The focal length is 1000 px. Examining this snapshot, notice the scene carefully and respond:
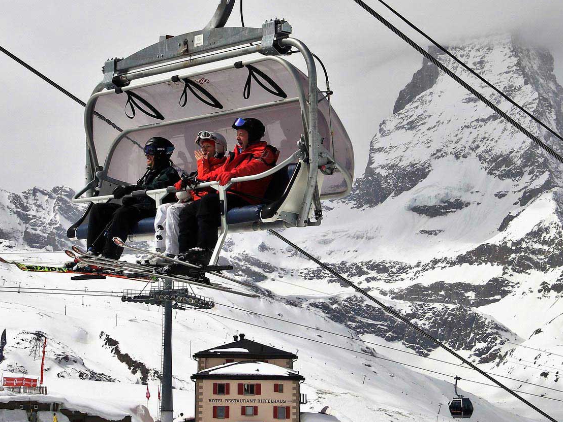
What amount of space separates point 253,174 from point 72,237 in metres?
3.15

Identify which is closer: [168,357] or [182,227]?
[182,227]

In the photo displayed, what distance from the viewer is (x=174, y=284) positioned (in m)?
78.4

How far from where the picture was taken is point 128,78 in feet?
38.1

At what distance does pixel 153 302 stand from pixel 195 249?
178ft

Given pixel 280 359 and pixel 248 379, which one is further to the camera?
pixel 280 359

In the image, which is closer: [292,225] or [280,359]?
[292,225]

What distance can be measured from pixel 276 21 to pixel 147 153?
3.07 m

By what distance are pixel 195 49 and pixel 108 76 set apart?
4.75 ft

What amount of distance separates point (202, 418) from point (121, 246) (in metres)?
50.0

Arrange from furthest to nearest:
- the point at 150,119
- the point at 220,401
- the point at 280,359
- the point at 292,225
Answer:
the point at 280,359
the point at 220,401
the point at 150,119
the point at 292,225

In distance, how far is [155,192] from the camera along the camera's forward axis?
11.9 metres

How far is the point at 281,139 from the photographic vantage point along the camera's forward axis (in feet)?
41.9

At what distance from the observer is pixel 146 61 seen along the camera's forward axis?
447 inches

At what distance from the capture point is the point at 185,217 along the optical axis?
1145 cm

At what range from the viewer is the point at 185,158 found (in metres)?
13.8

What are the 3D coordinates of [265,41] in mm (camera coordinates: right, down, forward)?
(-164, -1729, 10261)

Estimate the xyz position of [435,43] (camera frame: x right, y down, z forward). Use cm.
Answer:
(187, -204, 1230)

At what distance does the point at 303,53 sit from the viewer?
33.8ft

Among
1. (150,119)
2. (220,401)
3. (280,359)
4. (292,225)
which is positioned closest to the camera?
(292,225)

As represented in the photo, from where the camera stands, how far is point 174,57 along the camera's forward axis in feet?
36.1

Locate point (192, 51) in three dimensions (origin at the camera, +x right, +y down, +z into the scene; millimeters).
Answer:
(-955, -1724, 10785)

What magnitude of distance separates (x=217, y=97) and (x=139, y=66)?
127 cm
